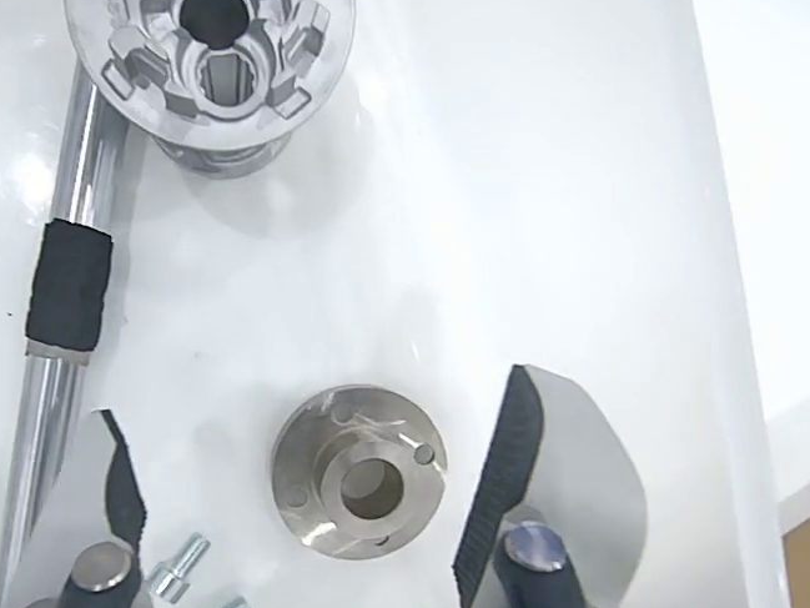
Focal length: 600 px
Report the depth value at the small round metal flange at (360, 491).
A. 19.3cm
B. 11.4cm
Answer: A.
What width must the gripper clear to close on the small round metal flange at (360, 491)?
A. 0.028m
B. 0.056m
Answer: B.
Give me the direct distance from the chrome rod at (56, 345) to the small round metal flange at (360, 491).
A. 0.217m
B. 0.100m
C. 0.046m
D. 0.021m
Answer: B.
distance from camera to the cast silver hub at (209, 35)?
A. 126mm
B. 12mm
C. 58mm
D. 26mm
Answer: A.
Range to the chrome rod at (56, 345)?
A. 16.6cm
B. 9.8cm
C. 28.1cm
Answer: A.
